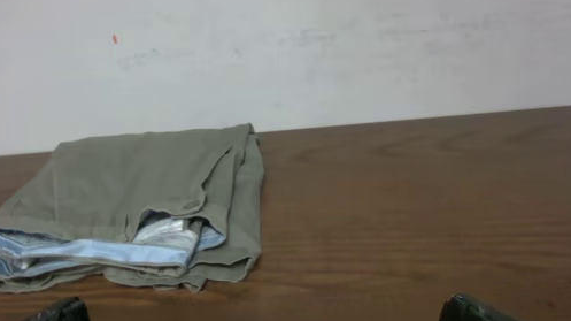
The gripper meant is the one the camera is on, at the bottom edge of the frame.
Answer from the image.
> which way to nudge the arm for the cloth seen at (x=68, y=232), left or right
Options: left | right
left
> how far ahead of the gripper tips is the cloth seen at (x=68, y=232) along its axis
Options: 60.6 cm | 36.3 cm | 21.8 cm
21.8 cm
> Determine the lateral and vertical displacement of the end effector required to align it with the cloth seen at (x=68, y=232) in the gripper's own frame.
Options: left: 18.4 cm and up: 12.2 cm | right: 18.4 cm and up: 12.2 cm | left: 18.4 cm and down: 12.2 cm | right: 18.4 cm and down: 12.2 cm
left: 18.4 cm and down: 12.2 cm
